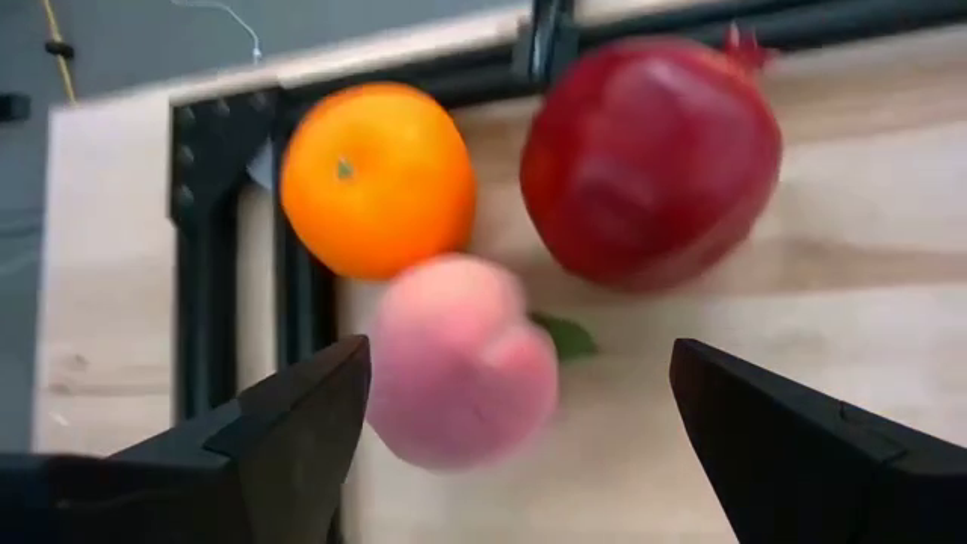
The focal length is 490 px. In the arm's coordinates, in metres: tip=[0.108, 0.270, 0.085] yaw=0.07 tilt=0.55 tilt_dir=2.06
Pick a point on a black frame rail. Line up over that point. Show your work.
Black frame rail: pixel (212, 259)
Going straight down, the gripper lands at: (566, 355)
Gap right in the picture ≈ -0.161 m
Gap up in the picture ≈ 0.044 m
Picture right, in the arm's axes = (cos(yaw), sin(yaw)) = (cos(0.07), sin(0.07)) = (0.998, 0.070)
Picture up, in the arm's axes = (-sin(yaw), cos(yaw)) = (-0.070, 0.998)
Move = gap right · picture right + gap up · picture up = -0.161 · (0.998, 0.070) + 0.044 · (-0.070, 0.998) = (-0.164, 0.033) m
Target = tip + move = (0.108, 0.270) + (-0.164, 0.033) = (-0.056, 0.303) m
Distance to move = √((-0.164)² + 0.033²) = 0.167 m
Lined up before moving (within 0.02 m)? 0.167 ≥ 0.02, so no
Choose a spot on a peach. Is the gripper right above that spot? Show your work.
Peach: pixel (458, 360)
Going straight down, the gripper lands at: (566, 355)
Gap right in the picture ≈ -0.026 m
Gap up in the picture ≈ 0.000 m
Picture right, in the arm's axes = (cos(yaw), sin(yaw)) = (cos(0.07), sin(0.07)) = (0.998, 0.070)
Picture up, in the arm's axes = (-sin(yaw), cos(yaw)) = (-0.070, 0.998)
Move = gap right · picture right + gap up · picture up = -0.026 · (0.998, 0.070) + 0.000 · (-0.070, 0.998) = (-0.026, -0.002) m
Target = tip + move = (0.108, 0.270) + (-0.026, -0.002) = (0.082, 0.268) m
Distance to move = √((-0.026)² + (-0.002)²) = 0.026 m
Lined up (within 0.02 m)? 0.026 ≥ 0.02, so no
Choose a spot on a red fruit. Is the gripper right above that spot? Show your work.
Red fruit: pixel (650, 160)
Going straight down, the gripper lands at: (566, 355)
Gap right in the picture ≈ 0.030 m
Gap up in the picture ≈ 0.055 m
Picture right, in the arm's axes = (cos(yaw), sin(yaw)) = (cos(0.07), sin(0.07)) = (0.998, 0.070)
Picture up, in the arm's axes = (-sin(yaw), cos(yaw)) = (-0.070, 0.998)
Move = gap right · picture right + gap up · picture up = 0.030 · (0.998, 0.070) + 0.055 · (-0.070, 0.998) = (0.026, 0.057) m
Target = tip + move = (0.108, 0.270) + (0.026, 0.057) = (0.134, 0.327) m
Distance to move = √(0.026² + 0.057²) = 0.063 m
Lined up (within 0.02 m)? 0.063 ≥ 0.02, so no
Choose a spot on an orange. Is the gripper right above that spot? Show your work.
Orange: pixel (378, 179)
Going straight down, the gripper lands at: (566, 355)
Gap right in the picture ≈ -0.058 m
Gap up in the picture ≈ 0.060 m
Picture right, in the arm's axes = (cos(yaw), sin(yaw)) = (cos(0.07), sin(0.07)) = (0.998, 0.070)
Picture up, in the arm's axes = (-sin(yaw), cos(yaw)) = (-0.070, 0.998)
Move = gap right · picture right + gap up · picture up = -0.058 · (0.998, 0.070) + 0.060 · (-0.070, 0.998) = (-0.062, 0.056) m
Target = tip + move = (0.108, 0.270) + (-0.062, 0.056) = (0.046, 0.326) m
Distance to move = √((-0.062)² + 0.056²) = 0.084 m
Lined up (within 0.02 m)? 0.084 ≥ 0.02, so no
